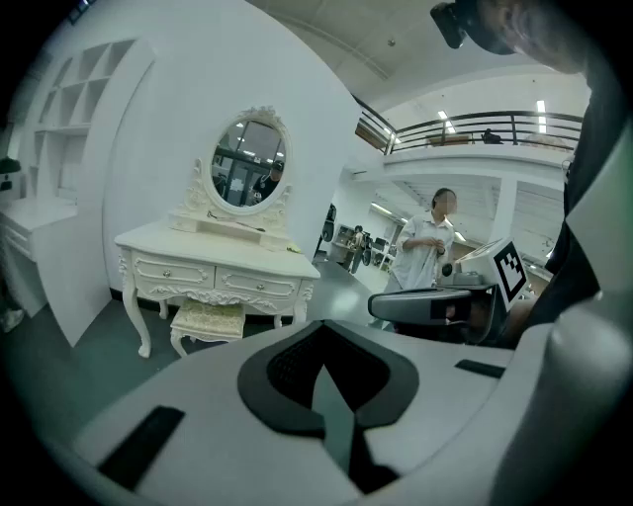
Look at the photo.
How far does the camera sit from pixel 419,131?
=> Roughly 91.5 inches
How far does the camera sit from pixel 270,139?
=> Roughly 31.9 inches
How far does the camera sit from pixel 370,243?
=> Roughly 158.4 inches
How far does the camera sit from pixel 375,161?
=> Roughly 119.2 inches
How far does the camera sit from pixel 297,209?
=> Roughly 40.3 inches
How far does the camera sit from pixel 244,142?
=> Roughly 29.9 inches
